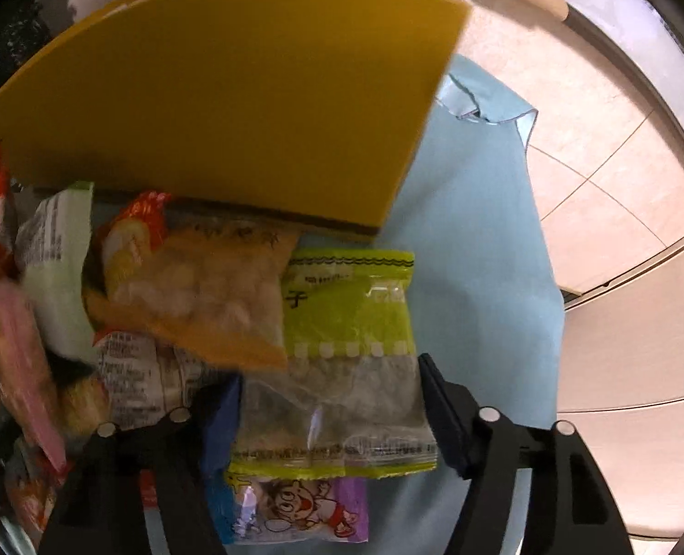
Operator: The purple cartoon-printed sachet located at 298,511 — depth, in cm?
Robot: 7.9cm.
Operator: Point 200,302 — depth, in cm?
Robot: 9.1cm.
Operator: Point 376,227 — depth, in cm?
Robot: 12.9cm.
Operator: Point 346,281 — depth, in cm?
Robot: 11.4cm.
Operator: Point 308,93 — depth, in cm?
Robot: 6.5cm.
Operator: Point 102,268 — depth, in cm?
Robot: 9.7cm.
